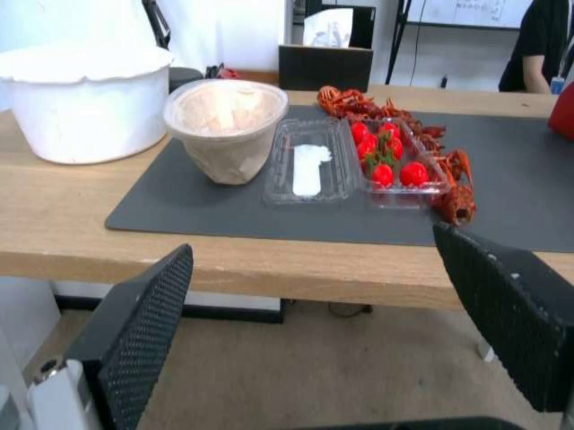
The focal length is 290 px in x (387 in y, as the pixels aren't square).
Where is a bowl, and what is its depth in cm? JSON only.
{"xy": [224, 120], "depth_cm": 43.2}
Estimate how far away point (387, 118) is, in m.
0.483
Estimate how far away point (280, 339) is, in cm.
115.5
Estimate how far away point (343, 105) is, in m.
0.553
